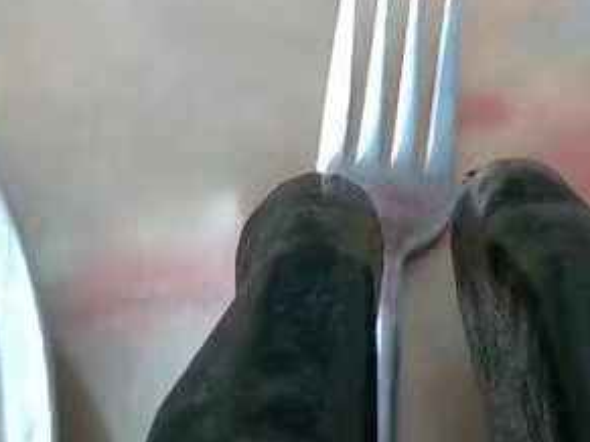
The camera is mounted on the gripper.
Which is at less depth: the point at (398, 238) or the point at (491, 380)?
Comparing the point at (398, 238) and the point at (491, 380), the smaller distance from the camera belongs to the point at (491, 380).
Please report the distance between the lens and the point at (23, 414).
From where the picture was taken, the point at (23, 414) is about 7.5 cm away.
Distance of the point at (588, 142) from the lens?
The point at (588, 142) has a depth from the camera of 14.3 cm.
Determine whether the point at (120, 171) is located at a distance greater than 8.3 cm from the camera. (Y/N)
Y
